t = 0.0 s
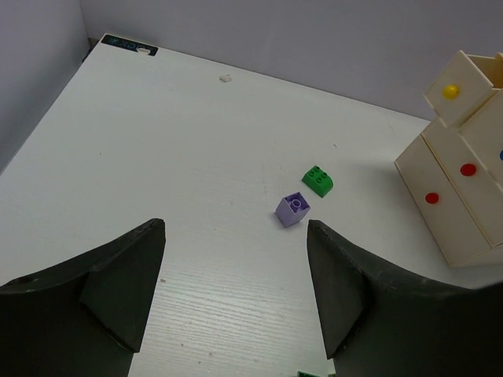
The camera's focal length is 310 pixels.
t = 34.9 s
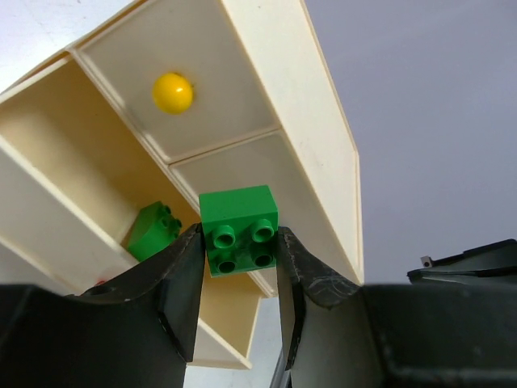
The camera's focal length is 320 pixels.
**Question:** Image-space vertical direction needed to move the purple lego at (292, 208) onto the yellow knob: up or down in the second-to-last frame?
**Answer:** up

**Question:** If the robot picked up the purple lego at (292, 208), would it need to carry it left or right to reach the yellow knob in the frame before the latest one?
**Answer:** right

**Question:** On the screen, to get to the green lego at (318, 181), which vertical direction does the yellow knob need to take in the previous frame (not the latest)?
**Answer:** down

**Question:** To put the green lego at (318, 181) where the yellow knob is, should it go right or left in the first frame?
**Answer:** right

